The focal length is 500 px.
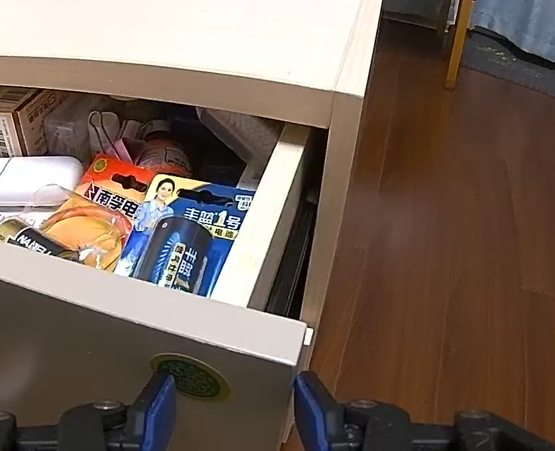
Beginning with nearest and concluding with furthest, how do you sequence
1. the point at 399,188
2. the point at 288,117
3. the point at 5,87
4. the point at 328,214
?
the point at 288,117
the point at 328,214
the point at 5,87
the point at 399,188

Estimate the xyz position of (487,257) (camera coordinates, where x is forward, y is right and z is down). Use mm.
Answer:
(854, 378, 55)

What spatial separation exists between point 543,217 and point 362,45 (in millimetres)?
830

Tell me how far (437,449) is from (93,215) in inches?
10.28

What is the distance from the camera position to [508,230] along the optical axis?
91.3 cm

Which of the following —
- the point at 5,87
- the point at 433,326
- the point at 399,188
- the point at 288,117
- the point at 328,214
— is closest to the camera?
the point at 288,117

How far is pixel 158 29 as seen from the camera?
0.997ft

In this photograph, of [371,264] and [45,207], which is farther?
[371,264]

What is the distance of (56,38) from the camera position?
0.297 meters

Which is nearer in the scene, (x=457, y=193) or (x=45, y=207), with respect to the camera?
(x=45, y=207)

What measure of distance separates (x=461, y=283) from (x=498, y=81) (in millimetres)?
898

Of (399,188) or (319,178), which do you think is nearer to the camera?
(319,178)

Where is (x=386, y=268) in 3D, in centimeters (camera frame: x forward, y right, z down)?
(82.4, 18.2, 7.0)

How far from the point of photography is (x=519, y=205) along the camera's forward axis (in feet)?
3.193

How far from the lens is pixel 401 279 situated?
2.645 feet

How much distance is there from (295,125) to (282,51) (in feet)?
0.146

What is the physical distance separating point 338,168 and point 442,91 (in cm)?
117.0

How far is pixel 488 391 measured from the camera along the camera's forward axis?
656 mm

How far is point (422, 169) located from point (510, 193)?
0.203m

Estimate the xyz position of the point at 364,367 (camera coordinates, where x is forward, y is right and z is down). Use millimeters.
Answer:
(682, 123, 198)

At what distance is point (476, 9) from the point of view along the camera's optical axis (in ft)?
5.089

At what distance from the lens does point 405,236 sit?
2.896ft

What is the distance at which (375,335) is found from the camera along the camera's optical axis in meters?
0.723
